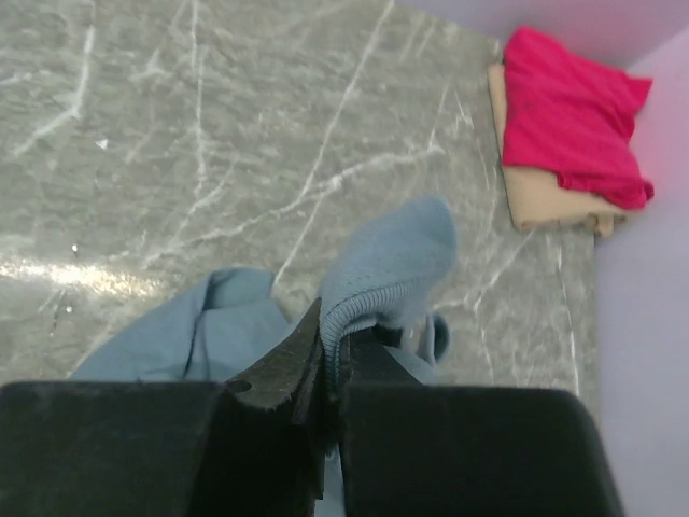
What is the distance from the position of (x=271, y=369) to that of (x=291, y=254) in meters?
0.358

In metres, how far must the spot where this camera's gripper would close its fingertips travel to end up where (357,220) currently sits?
0.326

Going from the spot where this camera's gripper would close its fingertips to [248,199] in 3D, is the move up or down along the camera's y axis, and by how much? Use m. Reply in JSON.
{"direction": "up", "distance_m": 0.077}

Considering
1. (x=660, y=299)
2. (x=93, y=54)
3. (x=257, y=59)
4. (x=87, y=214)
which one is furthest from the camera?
(x=660, y=299)

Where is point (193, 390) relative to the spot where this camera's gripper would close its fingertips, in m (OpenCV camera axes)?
(-0.007, -0.008, -0.116)

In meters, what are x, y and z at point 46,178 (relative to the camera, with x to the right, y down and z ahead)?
(-0.281, -0.072, 0.384)

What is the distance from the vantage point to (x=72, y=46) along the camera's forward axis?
415mm

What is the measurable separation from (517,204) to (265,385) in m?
0.500

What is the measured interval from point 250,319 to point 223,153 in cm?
17.7

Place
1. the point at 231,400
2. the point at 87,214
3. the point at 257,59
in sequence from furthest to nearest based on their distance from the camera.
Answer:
1. the point at 257,59
2. the point at 87,214
3. the point at 231,400

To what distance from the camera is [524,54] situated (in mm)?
538

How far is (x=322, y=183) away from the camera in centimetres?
46.7

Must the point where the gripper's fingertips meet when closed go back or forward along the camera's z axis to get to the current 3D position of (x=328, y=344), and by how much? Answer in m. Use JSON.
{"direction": "back", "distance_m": 0.047}

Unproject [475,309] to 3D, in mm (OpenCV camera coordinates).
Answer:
(143, 62, 494)

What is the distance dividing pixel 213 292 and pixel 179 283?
1.41 inches

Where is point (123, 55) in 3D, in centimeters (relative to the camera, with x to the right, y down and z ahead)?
(-23.5, -20.6, 42.8)

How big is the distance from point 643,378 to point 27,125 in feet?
2.342

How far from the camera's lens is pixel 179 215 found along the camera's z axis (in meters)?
0.413

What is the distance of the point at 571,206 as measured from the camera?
0.512 m

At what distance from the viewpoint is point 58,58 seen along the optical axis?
1.340 feet

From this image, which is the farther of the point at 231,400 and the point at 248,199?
the point at 248,199

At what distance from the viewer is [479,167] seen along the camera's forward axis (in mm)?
538

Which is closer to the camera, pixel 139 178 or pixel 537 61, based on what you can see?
pixel 139 178

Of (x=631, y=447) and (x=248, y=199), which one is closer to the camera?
(x=248, y=199)

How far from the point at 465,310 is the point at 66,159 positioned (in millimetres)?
438

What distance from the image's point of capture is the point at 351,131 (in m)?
0.491

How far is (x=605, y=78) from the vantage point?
0.562 m
